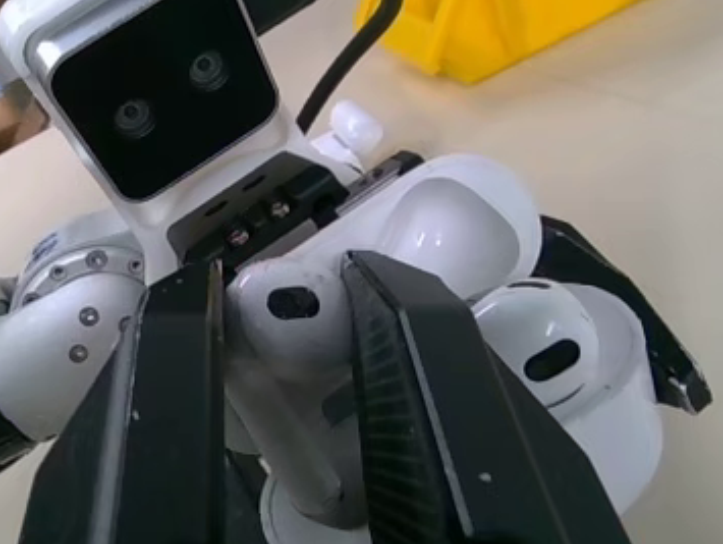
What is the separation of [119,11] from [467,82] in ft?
1.254

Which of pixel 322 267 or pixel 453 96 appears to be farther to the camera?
pixel 453 96

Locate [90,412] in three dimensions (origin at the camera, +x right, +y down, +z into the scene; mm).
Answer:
(-23, 12, 68)

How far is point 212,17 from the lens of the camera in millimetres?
159

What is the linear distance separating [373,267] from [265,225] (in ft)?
0.249

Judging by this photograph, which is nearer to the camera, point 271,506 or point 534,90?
point 271,506

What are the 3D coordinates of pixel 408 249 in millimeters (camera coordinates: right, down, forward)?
(7, -3, 121)

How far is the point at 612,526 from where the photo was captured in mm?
67

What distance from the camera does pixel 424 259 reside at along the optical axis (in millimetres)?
120

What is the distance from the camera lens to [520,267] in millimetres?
121

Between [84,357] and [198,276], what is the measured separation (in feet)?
0.534

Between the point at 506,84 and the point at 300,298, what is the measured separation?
1.404 feet

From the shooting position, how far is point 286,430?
0.109 m

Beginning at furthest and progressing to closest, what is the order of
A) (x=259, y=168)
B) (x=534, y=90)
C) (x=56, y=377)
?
(x=534, y=90) → (x=56, y=377) → (x=259, y=168)

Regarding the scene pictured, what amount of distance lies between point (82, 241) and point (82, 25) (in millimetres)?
108

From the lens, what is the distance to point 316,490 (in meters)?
0.112

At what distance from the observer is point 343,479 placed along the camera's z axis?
0.113 metres

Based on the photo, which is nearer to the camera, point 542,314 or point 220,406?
point 220,406

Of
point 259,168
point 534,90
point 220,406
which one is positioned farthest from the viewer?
point 534,90

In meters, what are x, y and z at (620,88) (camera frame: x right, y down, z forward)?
(0.137, -0.099, 0.452)

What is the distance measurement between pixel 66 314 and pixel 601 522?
19.9 centimetres

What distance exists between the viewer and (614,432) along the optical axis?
4.80 inches

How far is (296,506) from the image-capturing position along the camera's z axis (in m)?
0.115
